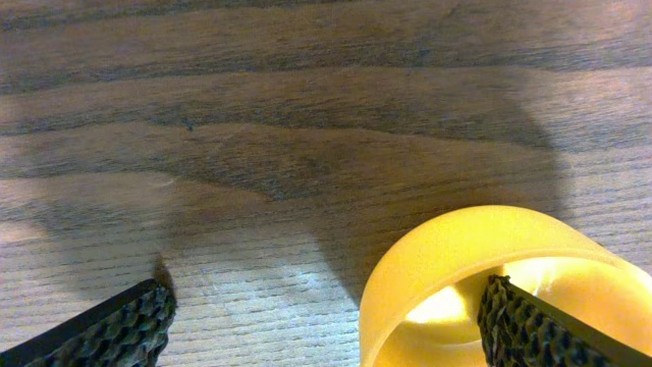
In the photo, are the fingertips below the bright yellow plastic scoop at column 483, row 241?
Yes

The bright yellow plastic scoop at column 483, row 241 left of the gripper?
No

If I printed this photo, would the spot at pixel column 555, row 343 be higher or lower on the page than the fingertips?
Lower

